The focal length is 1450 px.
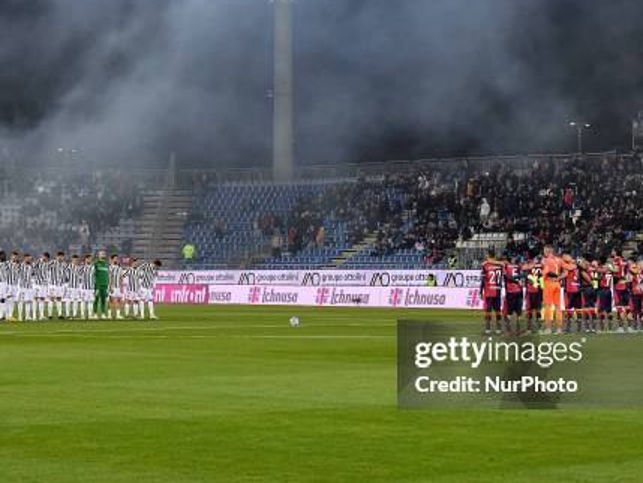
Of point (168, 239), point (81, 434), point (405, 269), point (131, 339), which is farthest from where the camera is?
point (168, 239)

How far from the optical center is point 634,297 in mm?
36552

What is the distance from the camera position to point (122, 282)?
1854 inches

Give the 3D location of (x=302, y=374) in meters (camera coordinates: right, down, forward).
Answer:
(-0.29, 1.99, 21.75)

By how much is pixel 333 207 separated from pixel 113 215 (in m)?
12.9

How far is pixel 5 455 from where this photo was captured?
40.5ft

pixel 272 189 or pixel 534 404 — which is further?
pixel 272 189

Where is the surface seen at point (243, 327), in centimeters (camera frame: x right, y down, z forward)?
(-208, 230, 3865)

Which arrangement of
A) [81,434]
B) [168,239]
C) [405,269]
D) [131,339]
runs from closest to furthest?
[81,434], [131,339], [405,269], [168,239]

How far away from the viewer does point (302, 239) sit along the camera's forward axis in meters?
72.7

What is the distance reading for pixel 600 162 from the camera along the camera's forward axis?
66.3 m

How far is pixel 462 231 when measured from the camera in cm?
6617

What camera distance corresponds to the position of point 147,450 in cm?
1269

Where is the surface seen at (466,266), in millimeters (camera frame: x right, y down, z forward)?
(6247, 1063, 62271)

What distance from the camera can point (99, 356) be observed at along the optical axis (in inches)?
1027

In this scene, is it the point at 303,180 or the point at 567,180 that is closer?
the point at 567,180

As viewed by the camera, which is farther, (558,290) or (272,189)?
(272,189)

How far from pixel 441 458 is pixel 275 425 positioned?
2.98m

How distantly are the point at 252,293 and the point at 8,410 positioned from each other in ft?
155

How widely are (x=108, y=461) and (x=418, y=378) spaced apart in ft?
13.1

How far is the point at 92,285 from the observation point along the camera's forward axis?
1873 inches

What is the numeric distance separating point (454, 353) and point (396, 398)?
380cm

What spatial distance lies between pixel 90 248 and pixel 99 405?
60.6 m
